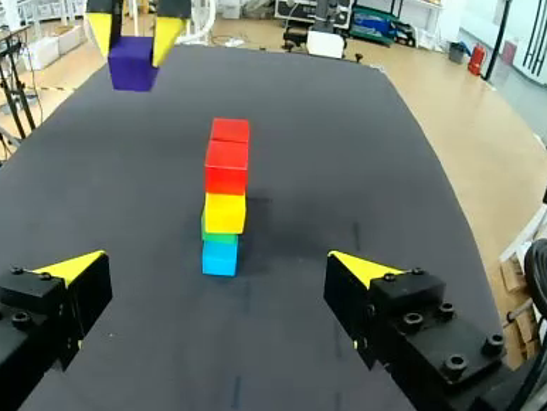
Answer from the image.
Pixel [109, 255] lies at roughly 267 mm from the camera.
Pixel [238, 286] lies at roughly 273 mm from the camera.
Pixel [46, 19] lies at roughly 2875 mm from the camera.
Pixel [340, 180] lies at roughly 390 mm from the camera.
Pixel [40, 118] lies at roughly 1471 mm from the camera.
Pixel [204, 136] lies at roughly 416 mm from the camera.
